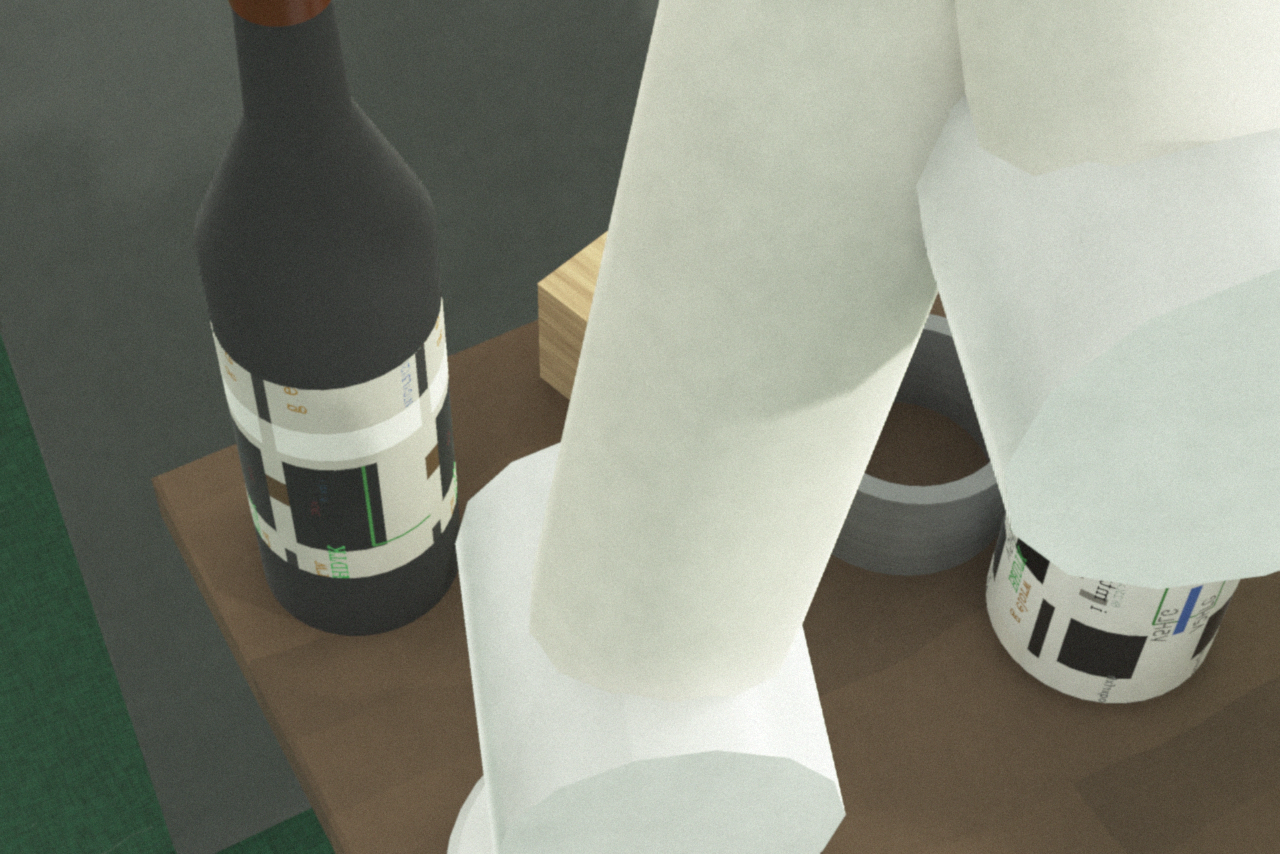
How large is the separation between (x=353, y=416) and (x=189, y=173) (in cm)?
43.9

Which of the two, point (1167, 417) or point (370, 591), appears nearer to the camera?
point (1167, 417)

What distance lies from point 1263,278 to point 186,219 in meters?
0.856

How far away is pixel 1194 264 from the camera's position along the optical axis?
13.84 inches

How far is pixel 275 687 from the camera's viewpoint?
0.801 m

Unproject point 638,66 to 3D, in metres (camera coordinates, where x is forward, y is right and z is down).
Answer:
(1.223, -0.001, -0.202)

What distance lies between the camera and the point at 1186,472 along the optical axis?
388 millimetres

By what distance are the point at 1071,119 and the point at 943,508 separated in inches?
17.47

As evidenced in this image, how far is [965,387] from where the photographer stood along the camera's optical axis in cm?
86.2

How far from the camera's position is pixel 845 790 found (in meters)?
0.781

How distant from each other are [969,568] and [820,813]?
0.863ft

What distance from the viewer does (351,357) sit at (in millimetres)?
685

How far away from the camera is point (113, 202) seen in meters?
1.095

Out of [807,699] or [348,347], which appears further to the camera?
[348,347]

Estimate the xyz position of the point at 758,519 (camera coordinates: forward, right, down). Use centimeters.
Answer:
(50.1, 2.7, 2.1)

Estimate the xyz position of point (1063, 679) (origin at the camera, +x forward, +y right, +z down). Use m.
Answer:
(0.794, 0.154, 0.092)

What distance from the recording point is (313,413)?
0.705 metres

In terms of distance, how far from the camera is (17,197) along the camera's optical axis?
3.479 ft

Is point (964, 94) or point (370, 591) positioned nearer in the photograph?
point (964, 94)

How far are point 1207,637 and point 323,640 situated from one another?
0.323 metres

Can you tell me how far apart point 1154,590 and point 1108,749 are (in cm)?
8.4

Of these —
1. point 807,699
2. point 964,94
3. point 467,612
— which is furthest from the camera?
point 467,612

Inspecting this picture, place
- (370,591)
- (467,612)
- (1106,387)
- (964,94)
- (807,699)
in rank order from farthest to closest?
(370,591)
(467,612)
(807,699)
(964,94)
(1106,387)
